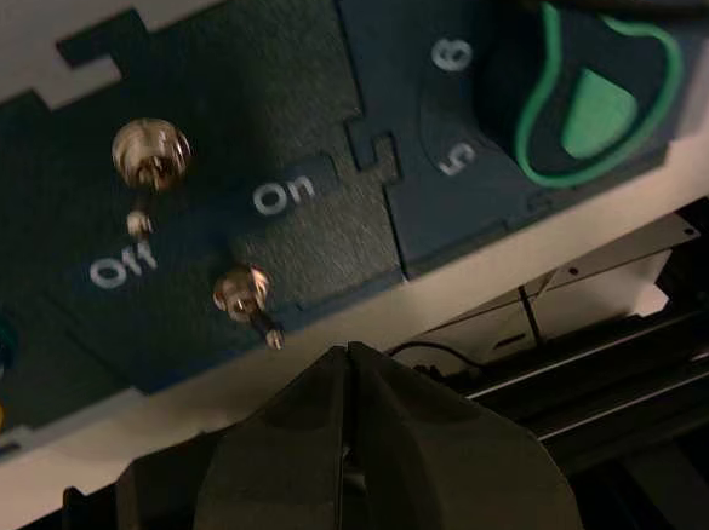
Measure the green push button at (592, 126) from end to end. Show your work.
Actual span ≈ 2.0 cm
Edges: (577, 158), (614, 84)
Span in the image = √((614 - 577)² + (158 - 84)²) = 83 px
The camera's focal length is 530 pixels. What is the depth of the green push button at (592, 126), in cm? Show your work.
Distance from the camera = focal length · actual span / span in the image = 530 · 2.0 / 83 = 12.8 cm
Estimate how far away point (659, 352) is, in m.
0.44
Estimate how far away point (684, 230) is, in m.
0.56
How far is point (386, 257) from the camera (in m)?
0.17
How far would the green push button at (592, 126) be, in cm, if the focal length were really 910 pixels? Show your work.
Distance from the camera = focal length · actual span / span in the image = 910 · 2.0 / 83 = 21.9 cm
